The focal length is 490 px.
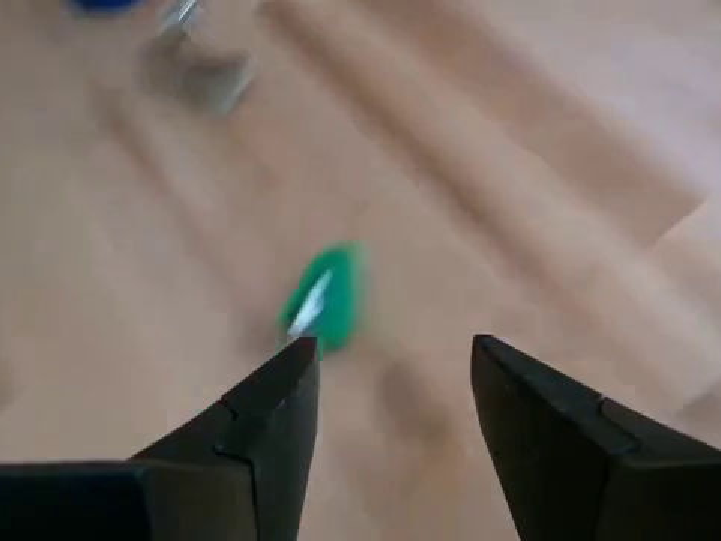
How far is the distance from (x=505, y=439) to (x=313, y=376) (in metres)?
0.037

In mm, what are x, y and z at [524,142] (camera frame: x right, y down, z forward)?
(75, -59, 223)

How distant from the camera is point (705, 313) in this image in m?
0.184

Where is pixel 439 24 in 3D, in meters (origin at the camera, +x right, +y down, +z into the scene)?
(0.042, -0.131, 0.260)

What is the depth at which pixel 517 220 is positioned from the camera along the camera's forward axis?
0.207 metres

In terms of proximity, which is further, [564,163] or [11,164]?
[11,164]

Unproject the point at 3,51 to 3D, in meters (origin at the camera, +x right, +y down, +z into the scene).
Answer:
(-0.205, -0.126, 0.275)

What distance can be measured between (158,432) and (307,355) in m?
0.115

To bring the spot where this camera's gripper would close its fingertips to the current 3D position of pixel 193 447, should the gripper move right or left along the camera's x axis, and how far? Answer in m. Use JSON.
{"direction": "left", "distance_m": 0.030}

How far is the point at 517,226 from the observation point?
20.5cm

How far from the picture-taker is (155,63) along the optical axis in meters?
0.262

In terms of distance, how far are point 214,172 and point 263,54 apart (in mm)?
78

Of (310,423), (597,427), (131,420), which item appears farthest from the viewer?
(131,420)

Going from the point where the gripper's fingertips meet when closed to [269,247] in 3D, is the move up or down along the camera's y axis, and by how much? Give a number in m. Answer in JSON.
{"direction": "up", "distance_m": 0.029}

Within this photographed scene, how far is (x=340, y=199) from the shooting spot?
217mm

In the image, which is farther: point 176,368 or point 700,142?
point 700,142

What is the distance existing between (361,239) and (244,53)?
13.2cm

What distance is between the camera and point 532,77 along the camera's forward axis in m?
0.239

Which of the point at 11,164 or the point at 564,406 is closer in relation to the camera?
the point at 564,406

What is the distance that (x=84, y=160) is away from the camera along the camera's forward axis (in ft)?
0.777

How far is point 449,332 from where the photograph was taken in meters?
0.188

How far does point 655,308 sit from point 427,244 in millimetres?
90

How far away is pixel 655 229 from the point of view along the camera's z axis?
0.200 m

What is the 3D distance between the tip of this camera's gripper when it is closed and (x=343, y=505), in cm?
8.4

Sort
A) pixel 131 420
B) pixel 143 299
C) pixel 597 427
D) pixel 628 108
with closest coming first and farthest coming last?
pixel 597 427 < pixel 131 420 < pixel 143 299 < pixel 628 108

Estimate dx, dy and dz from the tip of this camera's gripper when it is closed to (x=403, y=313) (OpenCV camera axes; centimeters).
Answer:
(0.7, -0.2, 8.4)

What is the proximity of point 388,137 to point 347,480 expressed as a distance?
149mm
